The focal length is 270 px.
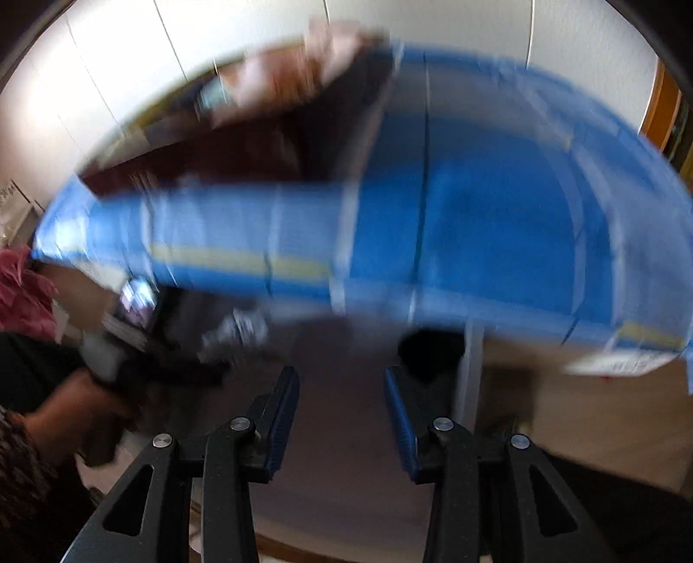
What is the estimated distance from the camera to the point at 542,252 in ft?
0.345

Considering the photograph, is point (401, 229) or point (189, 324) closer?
point (401, 229)

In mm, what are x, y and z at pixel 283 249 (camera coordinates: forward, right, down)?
(136, -29, -27)

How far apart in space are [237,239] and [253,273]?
22 mm

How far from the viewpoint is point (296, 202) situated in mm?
130

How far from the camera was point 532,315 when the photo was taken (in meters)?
0.111

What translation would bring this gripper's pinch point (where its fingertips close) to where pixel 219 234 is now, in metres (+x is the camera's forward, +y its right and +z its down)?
(0.014, -0.072, -0.076)

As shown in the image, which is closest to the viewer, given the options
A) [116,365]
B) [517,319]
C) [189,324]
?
[517,319]

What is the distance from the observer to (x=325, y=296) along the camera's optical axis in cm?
13.6

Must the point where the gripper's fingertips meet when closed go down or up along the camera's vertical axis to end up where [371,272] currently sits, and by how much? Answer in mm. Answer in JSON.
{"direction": "up", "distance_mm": 50}

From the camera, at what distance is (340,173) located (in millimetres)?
129

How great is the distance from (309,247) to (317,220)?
0.047 feet

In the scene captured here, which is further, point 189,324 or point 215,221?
point 189,324

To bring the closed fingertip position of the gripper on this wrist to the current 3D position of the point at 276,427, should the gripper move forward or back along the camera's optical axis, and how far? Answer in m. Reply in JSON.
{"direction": "back", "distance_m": 0.054}

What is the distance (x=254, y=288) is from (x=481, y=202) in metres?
0.132

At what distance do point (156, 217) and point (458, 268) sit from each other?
200 mm

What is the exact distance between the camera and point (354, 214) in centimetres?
12.4

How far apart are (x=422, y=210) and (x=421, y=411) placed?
0.089 m

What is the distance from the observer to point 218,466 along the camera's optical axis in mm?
54

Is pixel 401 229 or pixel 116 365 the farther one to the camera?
pixel 116 365

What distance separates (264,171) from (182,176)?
0.211ft

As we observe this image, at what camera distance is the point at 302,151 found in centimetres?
11.7

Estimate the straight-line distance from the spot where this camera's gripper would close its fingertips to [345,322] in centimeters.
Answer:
29.3

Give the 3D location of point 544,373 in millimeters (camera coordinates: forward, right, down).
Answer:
(362, 370, 131)

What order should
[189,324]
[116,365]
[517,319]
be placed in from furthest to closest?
[189,324] > [116,365] > [517,319]

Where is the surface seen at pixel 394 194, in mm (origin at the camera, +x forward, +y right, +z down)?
(121, 27, -52)

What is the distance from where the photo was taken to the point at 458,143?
5.16 inches
